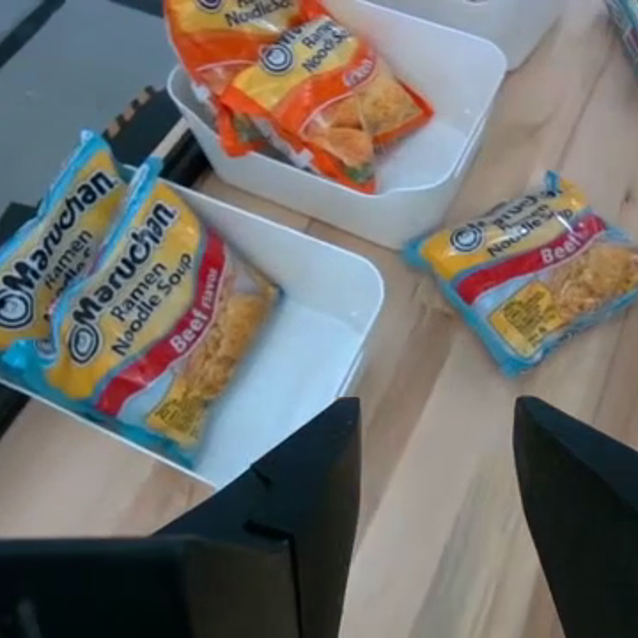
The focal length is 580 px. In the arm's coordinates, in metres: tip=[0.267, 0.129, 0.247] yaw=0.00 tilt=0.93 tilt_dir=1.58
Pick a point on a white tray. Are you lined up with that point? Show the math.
White tray: at (447, 62)
Spot straight below the gripper: (411, 605)
Gap right in the picture ≈ 0.033 m
Gap up in the picture ≈ 0.340 m
Picture right, in the arm's axes = (cos(yaw), sin(yaw)) = (cos(0.00), sin(0.00)) = (1.000, 0.000)
Picture up, in the arm's axes = (-sin(yaw), cos(yaw)) = (0.000, 1.000)
Move = gap right · picture right + gap up · picture up = 0.033 · (1.000, 0.000) + 0.340 · (0.000, 1.000) = (0.033, 0.340) m
New position = tip + move = (0.267, 0.129) + (0.033, 0.340) = (0.300, 0.469) m
Distance to move = √(0.033² + 0.340²) = 0.342 m
Lined up (within 0.02 m)? 0.342 ≥ 0.02, so no
